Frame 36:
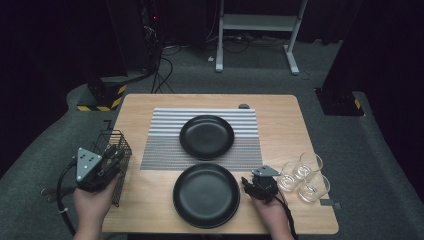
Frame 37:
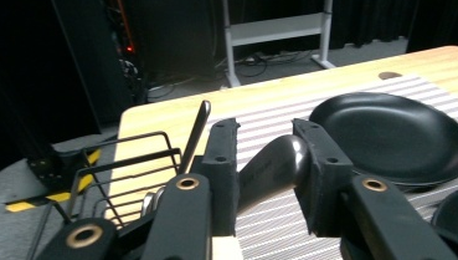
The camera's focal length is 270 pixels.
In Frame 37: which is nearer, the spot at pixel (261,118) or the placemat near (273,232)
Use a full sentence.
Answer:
Depth-wise, of the spot at pixel (261,118) and the placemat near (273,232), the nearer is the placemat near (273,232).
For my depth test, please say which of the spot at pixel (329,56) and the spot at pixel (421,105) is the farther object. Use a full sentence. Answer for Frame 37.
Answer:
Checking the spot at pixel (329,56) against the spot at pixel (421,105), the farther from the camera turns out to be the spot at pixel (329,56).
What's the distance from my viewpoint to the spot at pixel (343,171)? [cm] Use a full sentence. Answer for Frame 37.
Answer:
The spot at pixel (343,171) is at a depth of 7.4 centimeters.
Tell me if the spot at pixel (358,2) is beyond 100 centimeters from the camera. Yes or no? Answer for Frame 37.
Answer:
Yes.
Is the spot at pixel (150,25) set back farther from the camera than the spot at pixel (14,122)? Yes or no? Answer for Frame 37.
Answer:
Yes.
